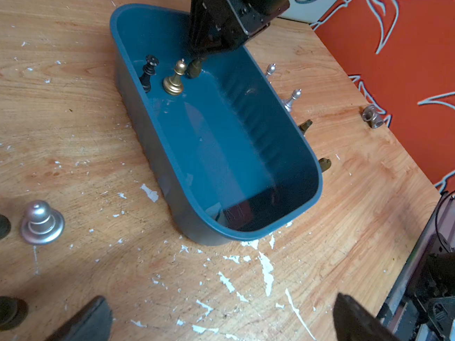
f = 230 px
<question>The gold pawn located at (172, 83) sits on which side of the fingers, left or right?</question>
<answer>left</answer>
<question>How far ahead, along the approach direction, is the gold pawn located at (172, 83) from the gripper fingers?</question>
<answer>about 236 millimetres</answer>
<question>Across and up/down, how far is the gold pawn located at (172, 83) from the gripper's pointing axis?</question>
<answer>56 millimetres left / 51 millimetres up</answer>
